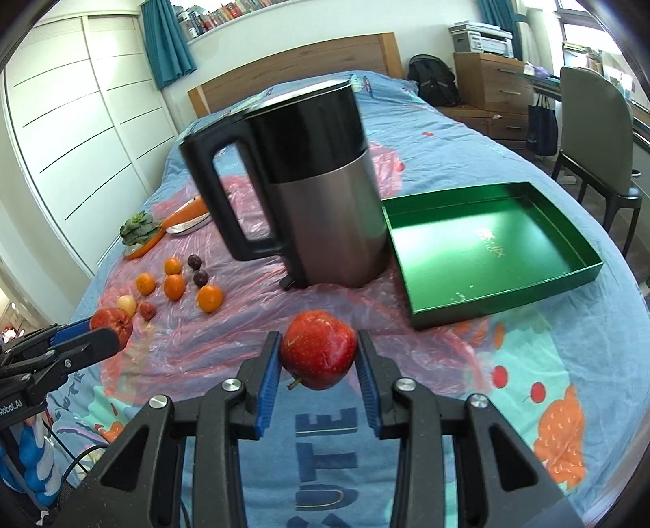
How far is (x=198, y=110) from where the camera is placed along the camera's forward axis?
4.777ft

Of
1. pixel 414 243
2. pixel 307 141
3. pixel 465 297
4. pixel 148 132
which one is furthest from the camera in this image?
pixel 148 132

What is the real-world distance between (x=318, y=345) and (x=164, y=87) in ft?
7.531

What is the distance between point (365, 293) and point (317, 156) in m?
0.161

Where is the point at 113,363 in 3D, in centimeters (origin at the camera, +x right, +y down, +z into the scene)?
(-36.3, 16.1, 31.2)

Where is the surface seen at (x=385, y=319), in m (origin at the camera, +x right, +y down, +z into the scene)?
(0.071, 0.048, 0.249)

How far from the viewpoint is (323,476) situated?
0.167 metres

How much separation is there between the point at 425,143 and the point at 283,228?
22.03 inches

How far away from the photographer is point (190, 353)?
294mm

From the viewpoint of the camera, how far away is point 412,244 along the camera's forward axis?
1.080ft

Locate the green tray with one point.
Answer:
[528, 284]

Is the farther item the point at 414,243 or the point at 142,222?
the point at 142,222

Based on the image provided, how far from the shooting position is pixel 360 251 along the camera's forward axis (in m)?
0.282

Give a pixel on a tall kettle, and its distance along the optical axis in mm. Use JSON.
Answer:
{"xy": [325, 228], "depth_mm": 254}

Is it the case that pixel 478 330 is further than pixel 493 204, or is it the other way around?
pixel 493 204

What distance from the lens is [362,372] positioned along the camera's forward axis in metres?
0.095

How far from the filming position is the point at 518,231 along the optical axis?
0.283m

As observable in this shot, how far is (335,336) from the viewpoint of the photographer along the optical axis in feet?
0.335

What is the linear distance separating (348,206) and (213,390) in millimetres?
210
